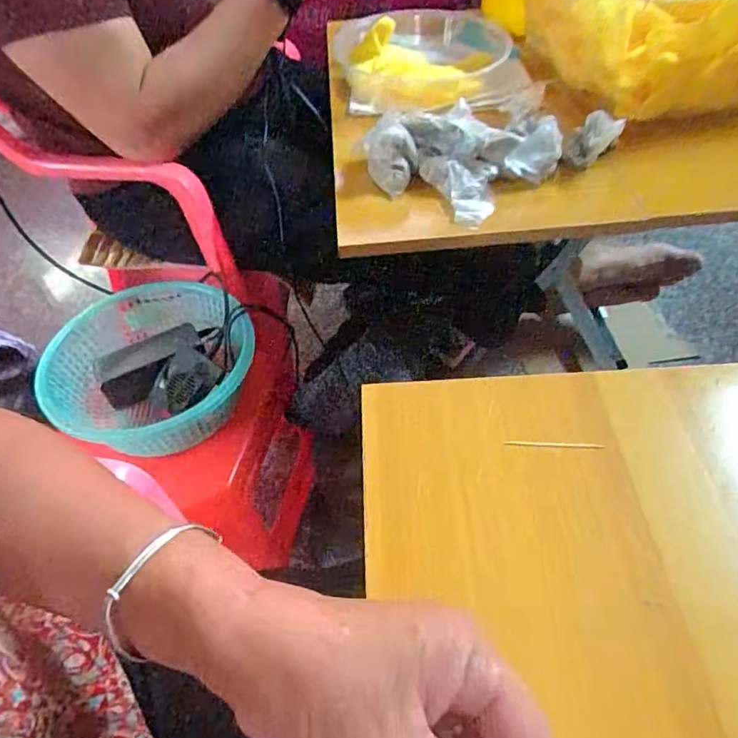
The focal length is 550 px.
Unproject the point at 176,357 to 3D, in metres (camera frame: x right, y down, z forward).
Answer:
(-0.234, -0.015, 0.664)

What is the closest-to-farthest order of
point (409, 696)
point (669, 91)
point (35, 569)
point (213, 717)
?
point (409, 696), point (35, 569), point (213, 717), point (669, 91)

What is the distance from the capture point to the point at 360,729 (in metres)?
0.166

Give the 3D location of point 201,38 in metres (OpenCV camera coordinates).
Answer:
(-0.187, -0.369, 0.611)

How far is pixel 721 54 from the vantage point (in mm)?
545

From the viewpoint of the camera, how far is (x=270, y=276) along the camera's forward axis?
0.794 m

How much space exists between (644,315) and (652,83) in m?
0.647

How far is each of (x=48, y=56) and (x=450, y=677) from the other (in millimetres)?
680

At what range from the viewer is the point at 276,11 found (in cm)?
61.4

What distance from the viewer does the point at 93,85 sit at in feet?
1.952

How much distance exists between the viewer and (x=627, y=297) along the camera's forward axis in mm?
977

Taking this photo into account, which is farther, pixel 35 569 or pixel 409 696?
pixel 35 569

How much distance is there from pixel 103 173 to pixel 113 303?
15.9cm

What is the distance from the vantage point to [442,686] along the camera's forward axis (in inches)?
7.11

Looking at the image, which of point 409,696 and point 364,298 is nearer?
point 409,696

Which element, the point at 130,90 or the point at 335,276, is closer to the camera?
the point at 130,90

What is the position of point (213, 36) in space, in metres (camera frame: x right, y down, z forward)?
(-0.175, -0.375, 0.616)

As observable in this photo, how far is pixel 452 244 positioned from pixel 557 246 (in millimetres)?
283

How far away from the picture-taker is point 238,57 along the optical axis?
0.642 meters

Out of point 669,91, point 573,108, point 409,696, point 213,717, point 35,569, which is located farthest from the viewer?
point 573,108

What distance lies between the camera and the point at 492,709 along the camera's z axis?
18.4 cm

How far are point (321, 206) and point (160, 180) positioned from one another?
19.9cm

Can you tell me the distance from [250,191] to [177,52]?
0.169 meters
